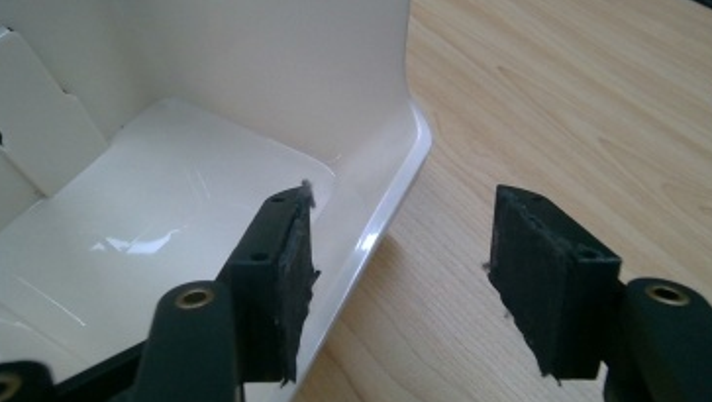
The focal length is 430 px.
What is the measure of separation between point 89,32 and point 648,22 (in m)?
0.350

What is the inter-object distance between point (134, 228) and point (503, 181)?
7.10 inches

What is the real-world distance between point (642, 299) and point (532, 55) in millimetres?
245

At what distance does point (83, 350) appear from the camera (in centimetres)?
17.2

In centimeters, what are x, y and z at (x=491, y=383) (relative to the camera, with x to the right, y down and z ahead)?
(5.3, 7.1, 16.7)

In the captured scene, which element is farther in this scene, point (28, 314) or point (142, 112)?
point (142, 112)

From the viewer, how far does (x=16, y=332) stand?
174 mm

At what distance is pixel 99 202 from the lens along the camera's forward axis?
20.2 centimetres

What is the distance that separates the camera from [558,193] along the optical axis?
0.707ft

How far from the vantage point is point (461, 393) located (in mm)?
165

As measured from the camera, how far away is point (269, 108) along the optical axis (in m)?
0.214

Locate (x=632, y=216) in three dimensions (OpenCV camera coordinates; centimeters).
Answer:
(13.8, 0.8, 20.9)

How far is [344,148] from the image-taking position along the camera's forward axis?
0.209 meters

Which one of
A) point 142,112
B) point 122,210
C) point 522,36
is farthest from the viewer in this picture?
point 522,36

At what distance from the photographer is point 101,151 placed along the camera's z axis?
0.703ft

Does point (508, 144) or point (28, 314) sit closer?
point (28, 314)

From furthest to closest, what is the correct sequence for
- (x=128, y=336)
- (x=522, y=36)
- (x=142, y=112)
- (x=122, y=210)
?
(x=522, y=36), (x=142, y=112), (x=122, y=210), (x=128, y=336)

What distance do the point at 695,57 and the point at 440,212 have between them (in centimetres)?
22.2

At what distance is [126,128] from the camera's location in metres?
0.226

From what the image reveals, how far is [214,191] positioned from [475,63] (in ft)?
0.583

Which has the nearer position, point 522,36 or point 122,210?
point 122,210

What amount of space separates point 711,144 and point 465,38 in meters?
0.157

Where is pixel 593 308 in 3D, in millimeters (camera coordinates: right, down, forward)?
(40, 18, 72)
